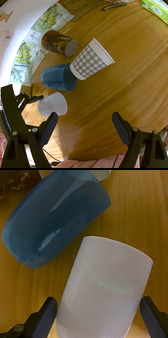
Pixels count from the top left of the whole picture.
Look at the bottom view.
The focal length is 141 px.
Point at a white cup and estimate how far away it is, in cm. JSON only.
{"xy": [103, 299], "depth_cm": 9.3}
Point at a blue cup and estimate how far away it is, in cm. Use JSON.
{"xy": [56, 219], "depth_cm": 11.0}
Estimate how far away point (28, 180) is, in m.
0.142
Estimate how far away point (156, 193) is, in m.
0.157
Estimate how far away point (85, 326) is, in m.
0.092
